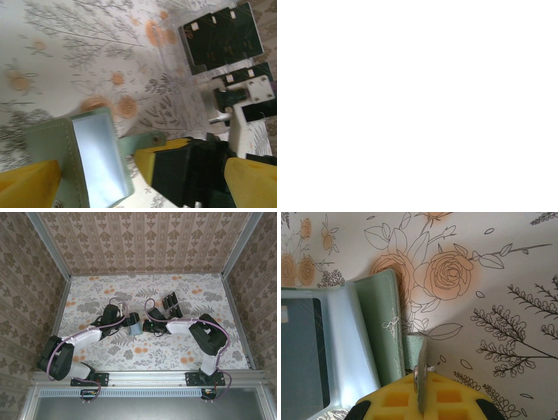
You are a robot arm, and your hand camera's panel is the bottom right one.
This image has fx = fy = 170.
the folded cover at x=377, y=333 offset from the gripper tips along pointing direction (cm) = 2.9
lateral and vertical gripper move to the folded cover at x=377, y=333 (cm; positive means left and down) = 3.0, -1.3
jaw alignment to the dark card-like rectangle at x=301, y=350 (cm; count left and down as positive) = 8.3, -0.1
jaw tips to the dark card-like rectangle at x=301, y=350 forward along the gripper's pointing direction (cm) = 2.5
